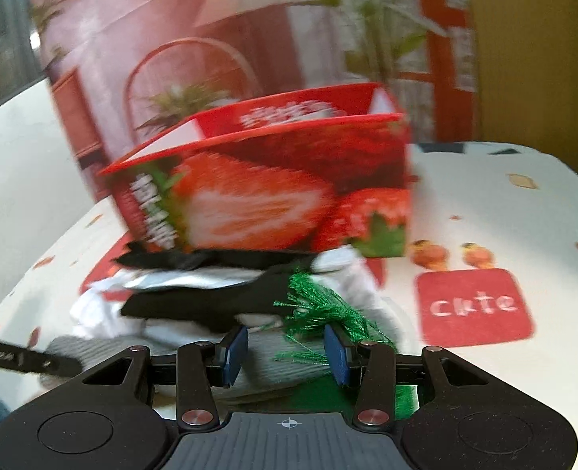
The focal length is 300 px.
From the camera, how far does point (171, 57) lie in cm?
62.2

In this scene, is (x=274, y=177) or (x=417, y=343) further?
(x=274, y=177)

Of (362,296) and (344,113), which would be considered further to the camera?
(344,113)

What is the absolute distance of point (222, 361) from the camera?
89 mm

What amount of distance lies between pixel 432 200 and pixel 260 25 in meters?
0.535

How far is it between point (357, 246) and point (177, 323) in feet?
0.541

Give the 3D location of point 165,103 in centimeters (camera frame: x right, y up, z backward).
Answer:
(-32.8, 35.9, -70.4)

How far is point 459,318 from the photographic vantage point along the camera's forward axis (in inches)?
7.48

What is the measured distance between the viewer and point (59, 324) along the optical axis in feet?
0.908

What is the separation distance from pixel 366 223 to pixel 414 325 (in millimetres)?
93

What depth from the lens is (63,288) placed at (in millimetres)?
344

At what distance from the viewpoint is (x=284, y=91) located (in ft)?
2.101

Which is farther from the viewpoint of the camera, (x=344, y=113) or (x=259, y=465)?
(x=344, y=113)

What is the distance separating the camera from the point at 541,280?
19.1 cm

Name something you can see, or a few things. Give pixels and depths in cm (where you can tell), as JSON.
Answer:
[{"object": "red strawberry box", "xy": [260, 204], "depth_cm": 25.9}, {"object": "green tassel", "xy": [324, 304]}]

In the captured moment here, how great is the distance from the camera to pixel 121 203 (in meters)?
0.295

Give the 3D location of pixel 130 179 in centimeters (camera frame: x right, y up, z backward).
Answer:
(-16.2, 5.9, -27.3)

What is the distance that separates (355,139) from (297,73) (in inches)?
19.75
